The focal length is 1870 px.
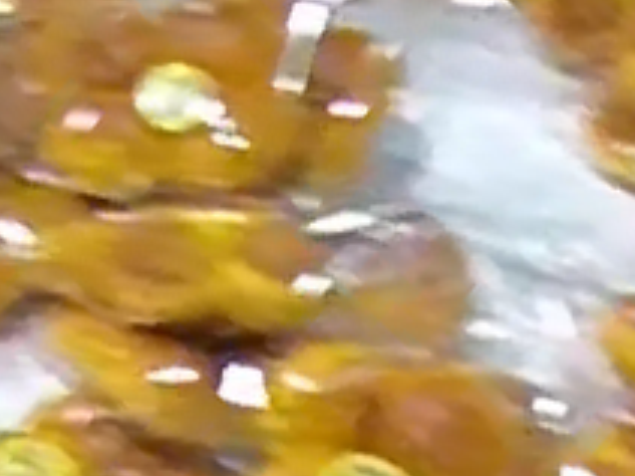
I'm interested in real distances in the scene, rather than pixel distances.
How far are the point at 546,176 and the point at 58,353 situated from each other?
1.021 feet

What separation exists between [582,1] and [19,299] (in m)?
0.389

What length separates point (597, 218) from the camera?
100.8cm

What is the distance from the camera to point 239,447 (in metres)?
0.815

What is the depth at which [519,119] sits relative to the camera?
3.407ft

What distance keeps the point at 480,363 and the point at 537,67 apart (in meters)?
0.259

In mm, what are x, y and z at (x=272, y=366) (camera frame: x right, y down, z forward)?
(-20, 57, 831)

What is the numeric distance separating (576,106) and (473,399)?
26.3 centimetres

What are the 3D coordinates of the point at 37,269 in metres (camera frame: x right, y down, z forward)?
(-0.129, 0.014, 0.857)

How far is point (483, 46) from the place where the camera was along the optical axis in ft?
3.472

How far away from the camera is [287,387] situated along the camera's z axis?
82.7 cm

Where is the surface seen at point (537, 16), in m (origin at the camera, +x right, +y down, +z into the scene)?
(0.121, -0.122, 1.065)

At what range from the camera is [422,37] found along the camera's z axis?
1064mm

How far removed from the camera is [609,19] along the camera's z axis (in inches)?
41.77

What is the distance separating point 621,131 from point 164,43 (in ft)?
0.868

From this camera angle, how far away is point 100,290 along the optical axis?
0.847m

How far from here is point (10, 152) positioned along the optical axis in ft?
2.888
